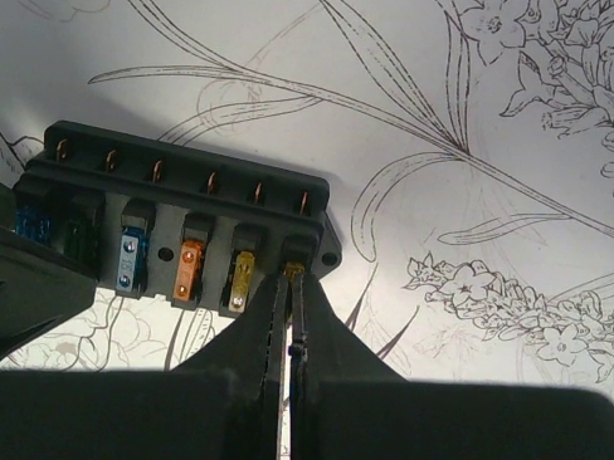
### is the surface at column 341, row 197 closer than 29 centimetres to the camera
Yes.

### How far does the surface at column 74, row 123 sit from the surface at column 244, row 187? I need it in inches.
About 2 inches.

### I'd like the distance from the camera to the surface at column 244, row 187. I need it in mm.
It's 162 millimetres away.

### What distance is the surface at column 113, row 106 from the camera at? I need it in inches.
The surface at column 113, row 106 sits about 6 inches away.

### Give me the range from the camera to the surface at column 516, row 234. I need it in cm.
About 18 centimetres from the camera.

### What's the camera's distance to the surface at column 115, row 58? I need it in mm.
Maybe 152 millimetres.

